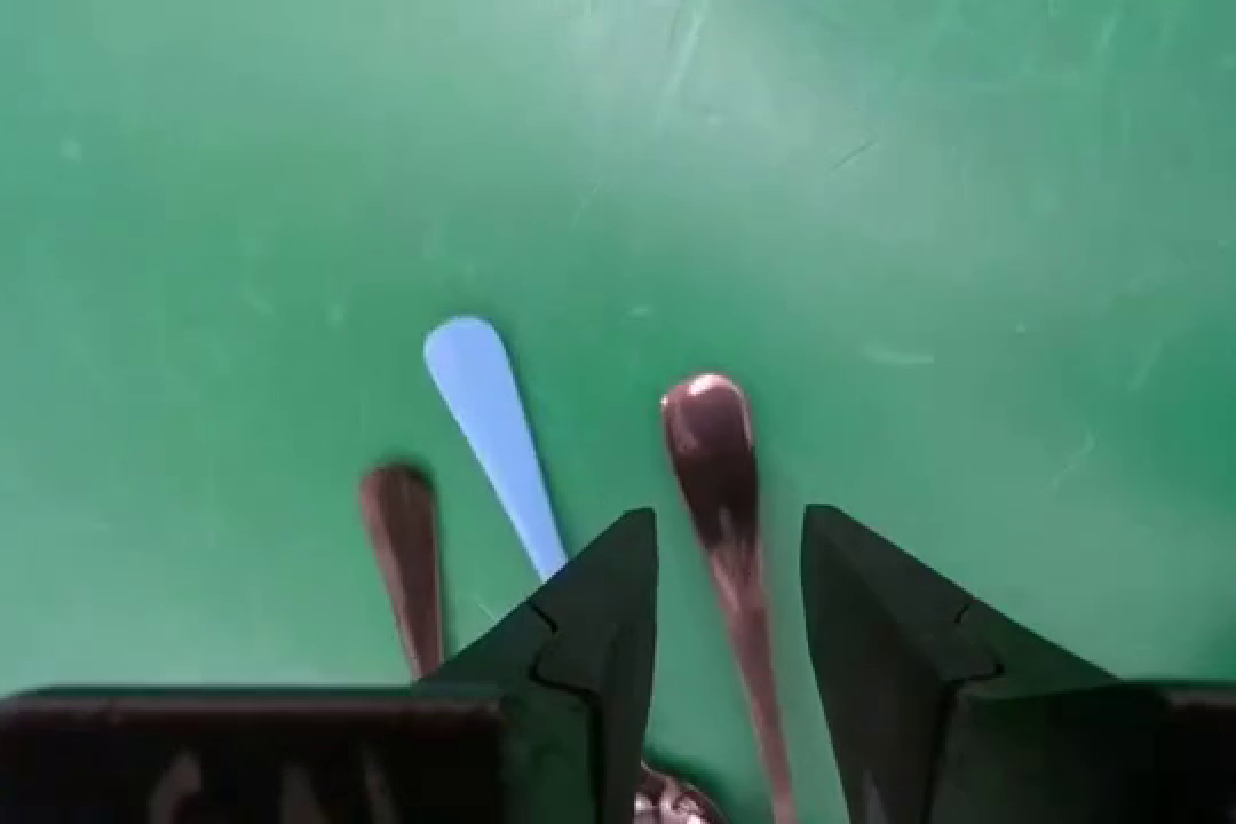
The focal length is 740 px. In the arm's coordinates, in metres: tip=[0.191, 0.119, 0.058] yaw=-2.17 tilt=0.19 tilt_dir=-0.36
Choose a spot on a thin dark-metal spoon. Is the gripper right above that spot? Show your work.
Thin dark-metal spoon: at (703, 403)
Where the gripper would land: (704, 438)
Gap right in the picture ≈ 0.000 m
Gap up in the picture ≈ 0.009 m
Picture right, in the arm's axes = (cos(yaw), sin(yaw)) = (cos(-2.17), sin(-2.17)) = (-0.564, -0.826)
Picture up, in the arm's axes = (-sin(yaw), cos(yaw)) = (0.826, -0.564)
Move = gap right × picture right + gap up × picture up = 0.000 × (-0.564, -0.826) + 0.009 × (0.826, -0.564) = (0.007, -0.005) m
Target = tip + move = (0.191, 0.119) + (0.007, -0.005) = (0.198, 0.114) m
Length of the move = √(0.007² + (-0.005)²) = 0.009 m
Lined up (within 0.02 m)? 0.009 < 0.02, so yes
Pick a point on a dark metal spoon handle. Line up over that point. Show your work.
Dark metal spoon handle: at (399, 518)
Where the gripper would land: (704, 438)
Gap right in the picture ≈ -0.076 m
Gap up in the picture ≈ -0.020 m
Picture right, in the arm's axes = (cos(yaw), sin(yaw)) = (cos(-2.17), sin(-2.17)) = (-0.564, -0.826)
Picture up, in the arm's axes = (-sin(yaw), cos(yaw)) = (0.826, -0.564)
Move = gap right × picture right + gap up × picture up = -0.076 × (-0.564, -0.826) + (-0.020) × (0.826, -0.564) = (0.026, 0.074) m
Target = tip + move = (0.191, 0.119) + (0.026, 0.074) = (0.217, 0.193) m
Length of the move = √(0.026² + 0.074²) = 0.078 m
Already lined up (within 0.02 m)? 0.078 ≥ 0.02, so no
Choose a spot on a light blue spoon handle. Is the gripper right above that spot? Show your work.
Light blue spoon handle: at (465, 355)
Where the gripper would land: (704, 438)
Gap right in the picture ≈ -0.059 m
Gap up in the picture ≈ 0.020 m
Picture right, in the arm's axes = (cos(yaw), sin(yaw)) = (cos(-2.17), sin(-2.17)) = (-0.564, -0.826)
Picture up, in the arm's axes = (-sin(yaw), cos(yaw)) = (0.826, -0.564)
Move = gap right × picture right + gap up × picture up = -0.059 × (-0.564, -0.826) + 0.020 × (0.826, -0.564) = (0.050, 0.037) m
Target = tip + move = (0.191, 0.119) + (0.050, 0.037) = (0.241, 0.156) m
Length of the move = √(0.050² + 0.037²) = 0.062 m
Lined up (within 0.02 m)? 0.062 ≥ 0.02, so no
